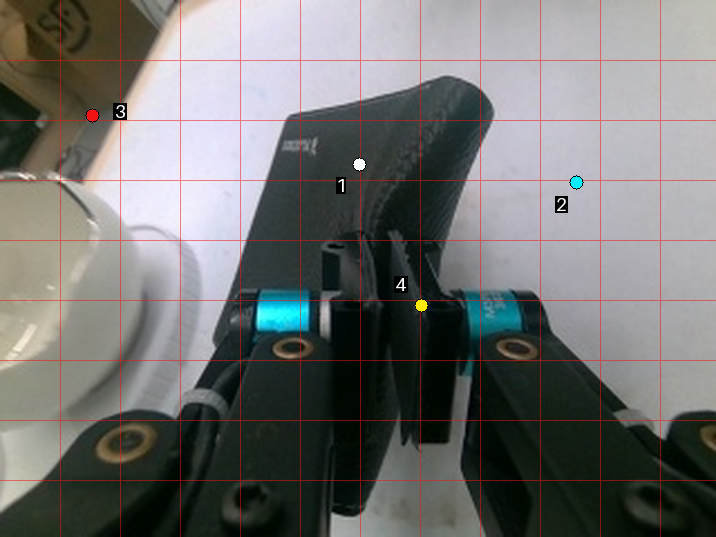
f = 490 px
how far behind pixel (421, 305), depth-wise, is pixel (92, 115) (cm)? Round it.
roughly 257cm

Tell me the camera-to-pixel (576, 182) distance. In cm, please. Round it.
roughly 20cm

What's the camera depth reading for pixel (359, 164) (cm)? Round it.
roughly 16cm

